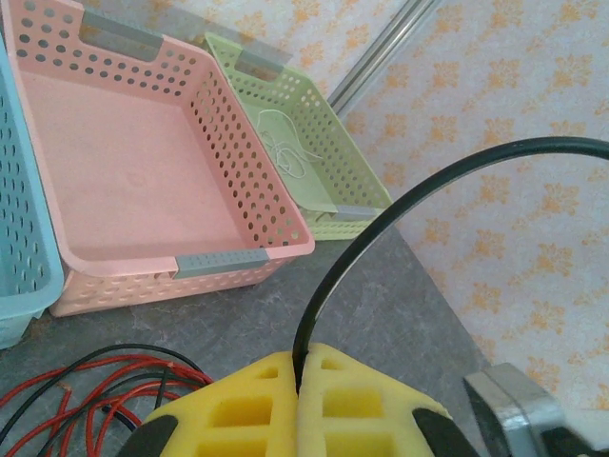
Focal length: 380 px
[request] Point (23, 33) — depth?
a. 343mm
b. 208mm
[reply] a. 343mm
[request] Any idea how far point (398, 239) is from point (593, 44)?
a. 394mm
b. 589mm
[reply] a. 394mm
[request] How far is point (529, 168) beyond point (260, 164) as seen from the camera?
a. 191mm
b. 87mm
[reply] a. 191mm
[request] How far apart, point to point, are point (23, 33) and point (260, 164)?
a. 147mm
b. 88mm
c. 247mm
[reply] c. 247mm
[request] From where the camera stands, is point (398, 239) or point (191, 246) closer?
a. point (191, 246)
b. point (398, 239)
[reply] a. point (191, 246)
